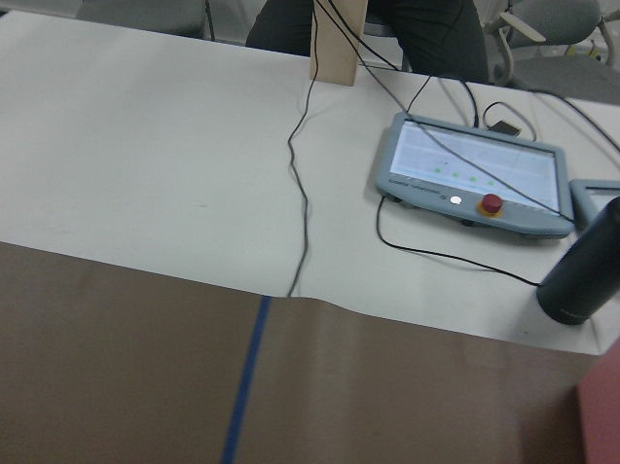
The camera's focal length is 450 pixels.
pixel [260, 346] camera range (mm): 427
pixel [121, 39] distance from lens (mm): 1017
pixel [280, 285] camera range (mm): 610
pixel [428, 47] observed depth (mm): 1094
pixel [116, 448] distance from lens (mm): 363
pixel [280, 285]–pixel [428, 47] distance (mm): 780
